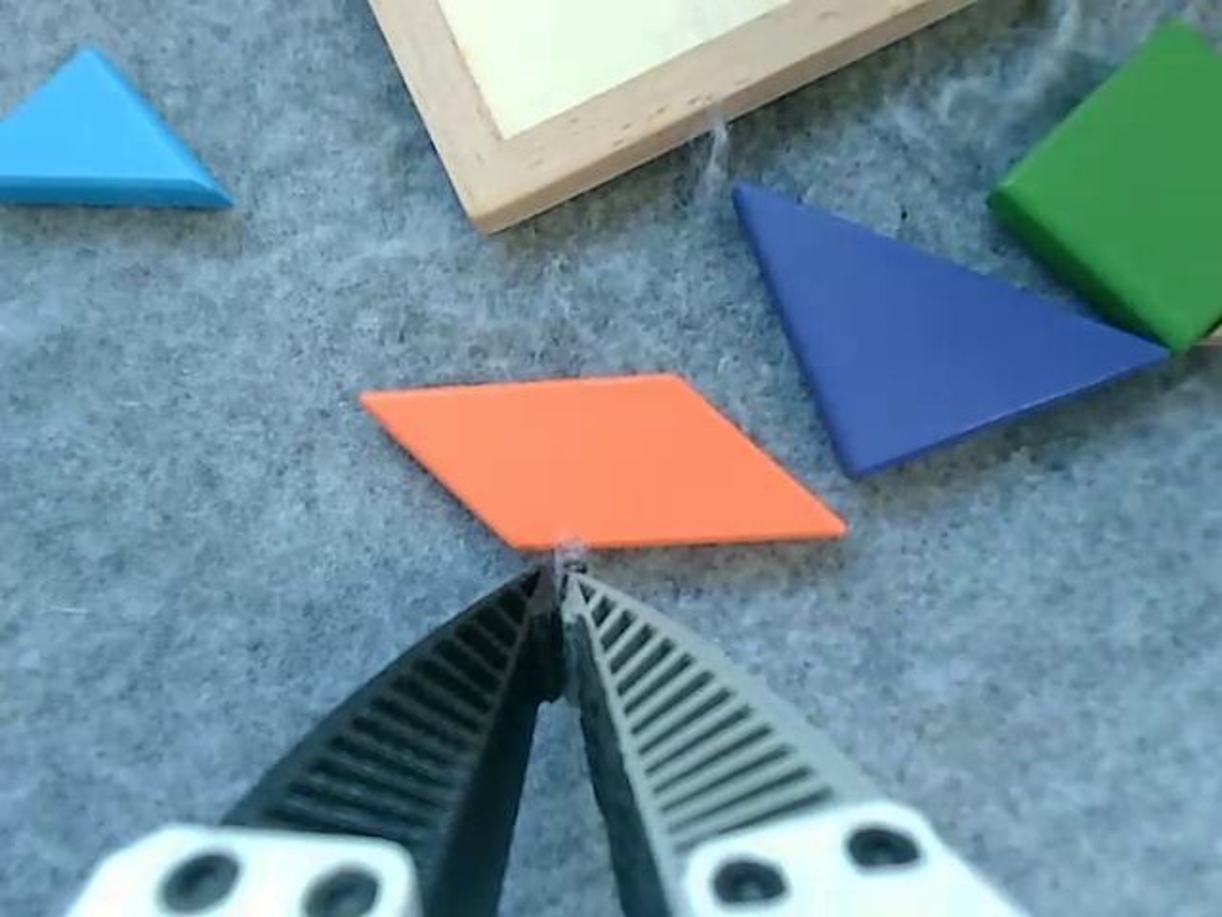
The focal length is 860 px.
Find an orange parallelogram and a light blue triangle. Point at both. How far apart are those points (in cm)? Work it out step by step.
Orange parallelogram: at (602, 459), depth ~ 12.6 cm
Light blue triangle: at (96, 144), depth ~ 13.7 cm
Gap across the image ~ 9.5 cm
Depth gap = 13.7 - 12.6 = 1.1 cm
Straight-line distance = sqrt(gap across the image**2 + depth gap**2) = sqrt(9.5**2 + 1.1**2) = 9.6 cm
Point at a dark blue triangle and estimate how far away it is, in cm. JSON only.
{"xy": [907, 337], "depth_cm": 12.3}
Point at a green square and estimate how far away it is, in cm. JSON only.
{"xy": [1129, 180], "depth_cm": 12.1}
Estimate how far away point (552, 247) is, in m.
0.138
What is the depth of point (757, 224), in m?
0.127
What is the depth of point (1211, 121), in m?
0.120
